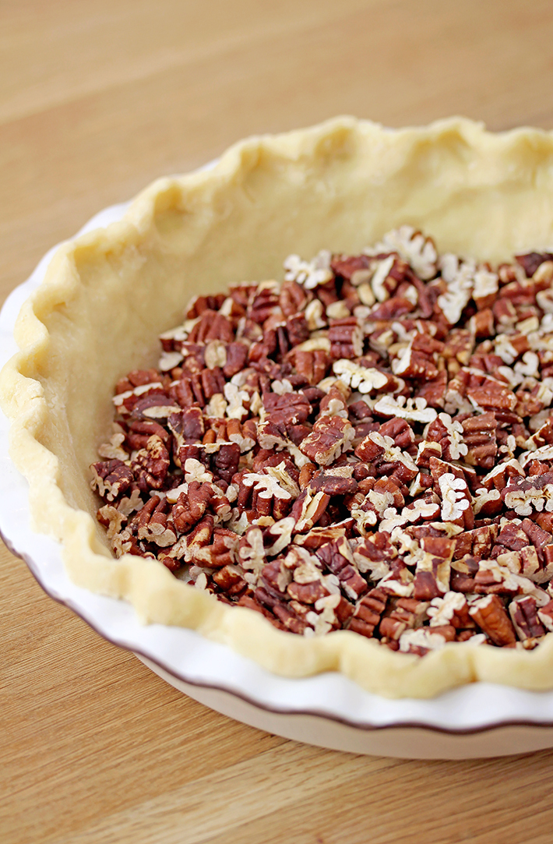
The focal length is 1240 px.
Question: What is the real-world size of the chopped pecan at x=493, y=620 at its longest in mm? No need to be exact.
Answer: 17

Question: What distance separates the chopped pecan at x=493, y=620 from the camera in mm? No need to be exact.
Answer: 355

